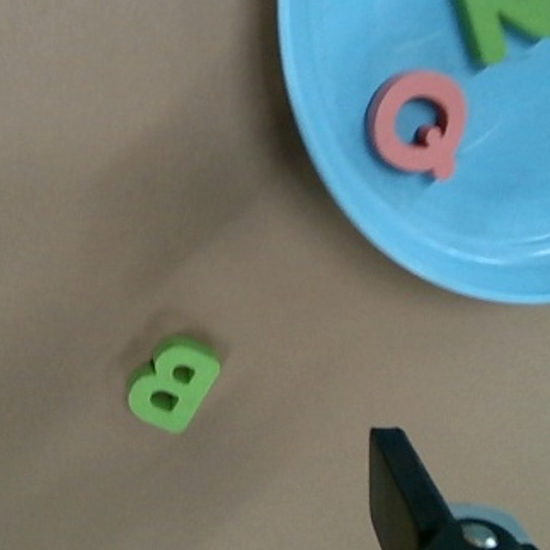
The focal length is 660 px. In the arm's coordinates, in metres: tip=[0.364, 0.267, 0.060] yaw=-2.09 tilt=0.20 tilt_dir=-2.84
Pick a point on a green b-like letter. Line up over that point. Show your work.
Green b-like letter: pixel (167, 390)
Spot straight below the gripper: (155, 326)
Offset right in the picture ≈ 0.003 m
Offset up in the picture ≈ -0.021 m
Picture right, in the arm's axes = (cos(yaw), sin(yaw)) = (cos(-2.09), sin(-2.09)) = (-0.496, -0.868)
Picture up, in the arm's axes = (-sin(yaw), cos(yaw)) = (0.868, -0.496)
Move = offset right · picture right + offset up · picture up = 0.003 · (-0.496, -0.868) + (-0.021) · (0.868, -0.496) = (-0.020, 0.008) m
New position = tip + move = (0.364, 0.267) + (-0.020, 0.008) = (0.344, 0.275) m
Distance to move = √((-0.020)² + 0.008²) = 0.022 m
Lined up to begin with (within 0.02 m)? 0.022 ≥ 0.02, so no
